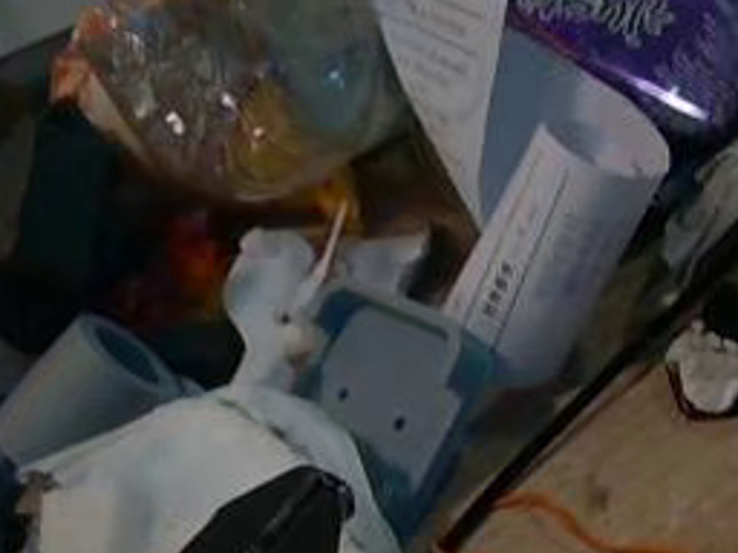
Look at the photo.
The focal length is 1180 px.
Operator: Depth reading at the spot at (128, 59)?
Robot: 286 mm
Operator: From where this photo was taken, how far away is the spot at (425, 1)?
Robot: 261 mm
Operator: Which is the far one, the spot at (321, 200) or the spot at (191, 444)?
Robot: The spot at (321, 200)
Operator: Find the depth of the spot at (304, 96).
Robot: 266 mm
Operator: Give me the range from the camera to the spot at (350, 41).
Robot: 272 mm
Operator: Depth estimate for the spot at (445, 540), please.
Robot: 221 mm
